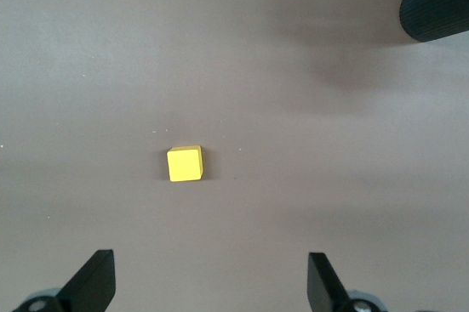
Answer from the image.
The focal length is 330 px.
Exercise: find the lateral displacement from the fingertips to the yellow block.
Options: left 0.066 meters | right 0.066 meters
left 0.066 meters
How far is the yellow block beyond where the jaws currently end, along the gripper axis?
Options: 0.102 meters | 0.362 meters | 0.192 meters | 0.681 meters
0.362 meters
